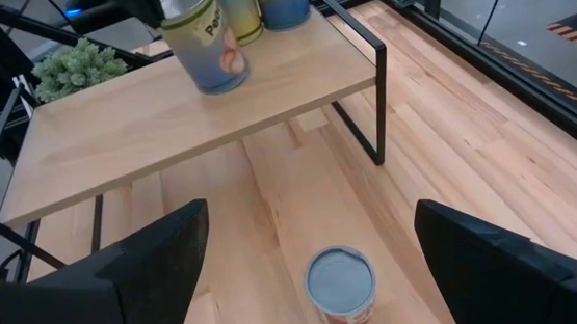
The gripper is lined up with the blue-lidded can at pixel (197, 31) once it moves 9.5 centimetres left and 5.2 centimetres up.
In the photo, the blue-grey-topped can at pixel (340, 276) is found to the right of the gripper.
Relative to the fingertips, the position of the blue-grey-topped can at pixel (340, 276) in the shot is lower.
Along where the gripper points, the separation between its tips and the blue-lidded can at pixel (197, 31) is 24.5 centimetres.
